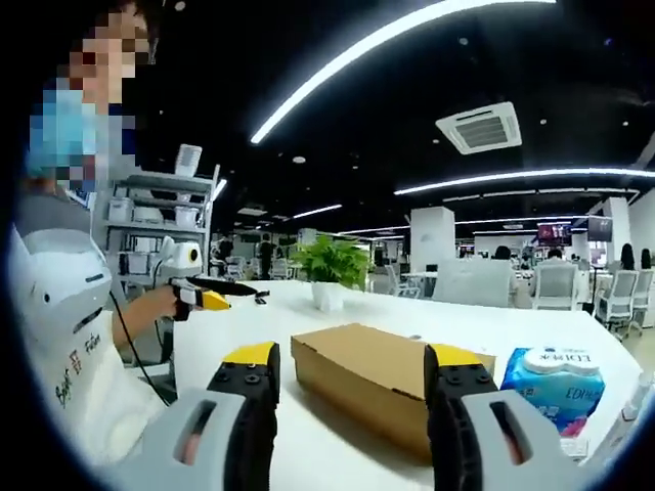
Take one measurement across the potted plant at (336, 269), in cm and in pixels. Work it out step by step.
Real size ~ 26.9 cm
Edge pixels: (310, 281), (367, 255)
Size in the image = sqrt((367 - 310)**2 + (281 - 255)**2) = 63 px
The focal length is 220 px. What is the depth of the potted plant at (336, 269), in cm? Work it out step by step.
Depth = focal length * real size / size in the image = 220 * 26.9 / 63 = 93.9 cm
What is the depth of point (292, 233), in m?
5.610
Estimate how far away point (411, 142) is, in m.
2.812
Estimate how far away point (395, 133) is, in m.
2.642
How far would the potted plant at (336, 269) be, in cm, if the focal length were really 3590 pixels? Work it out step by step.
Depth = focal length * real size / size in the image = 3590 * 26.9 / 63 = 1532.9 cm
